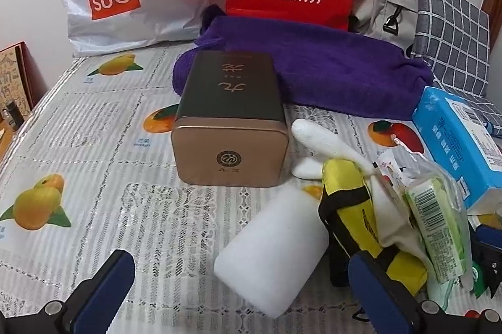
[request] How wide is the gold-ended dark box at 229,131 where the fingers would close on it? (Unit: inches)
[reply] About 2.9 in.
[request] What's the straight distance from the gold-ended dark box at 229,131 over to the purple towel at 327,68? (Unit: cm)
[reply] About 26.0 cm.
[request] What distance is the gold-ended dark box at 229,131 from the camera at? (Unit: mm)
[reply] About 167 mm.
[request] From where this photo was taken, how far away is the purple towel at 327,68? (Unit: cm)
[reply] About 34.5 cm.
